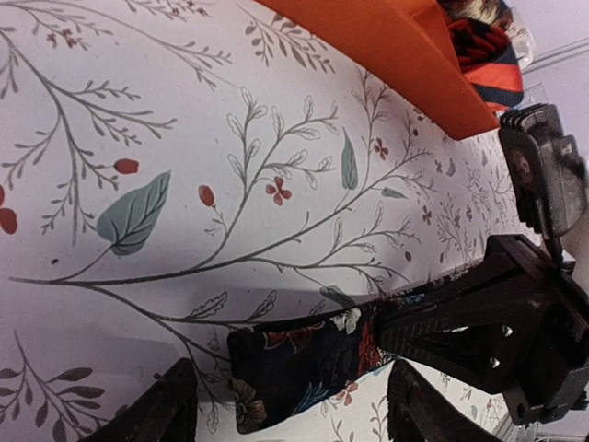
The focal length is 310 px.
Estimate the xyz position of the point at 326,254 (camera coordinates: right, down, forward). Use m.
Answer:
(0.016, 0.017, 0.143)

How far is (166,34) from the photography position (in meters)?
0.109

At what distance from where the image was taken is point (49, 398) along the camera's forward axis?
0.065 meters

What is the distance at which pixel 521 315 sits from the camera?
109mm

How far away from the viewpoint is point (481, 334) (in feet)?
0.461

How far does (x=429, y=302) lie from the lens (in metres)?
0.141

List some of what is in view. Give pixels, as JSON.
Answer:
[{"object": "red-and-black striped tie", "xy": [482, 51]}]

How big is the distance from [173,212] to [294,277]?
0.057 m

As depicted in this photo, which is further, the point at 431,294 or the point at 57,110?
the point at 431,294

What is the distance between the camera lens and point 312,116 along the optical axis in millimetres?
153

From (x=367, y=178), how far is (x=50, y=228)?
0.153 meters

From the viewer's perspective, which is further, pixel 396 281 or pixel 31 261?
pixel 396 281

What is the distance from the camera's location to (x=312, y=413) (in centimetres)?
12.3

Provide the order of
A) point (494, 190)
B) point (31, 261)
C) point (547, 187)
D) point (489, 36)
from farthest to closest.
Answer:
point (494, 190) → point (489, 36) → point (547, 187) → point (31, 261)

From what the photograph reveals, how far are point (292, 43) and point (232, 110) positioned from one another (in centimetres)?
6.4

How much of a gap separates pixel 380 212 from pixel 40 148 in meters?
0.165

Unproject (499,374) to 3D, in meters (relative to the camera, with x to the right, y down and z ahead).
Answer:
(0.104, 0.079, 0.121)

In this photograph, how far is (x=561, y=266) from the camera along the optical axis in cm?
11.8
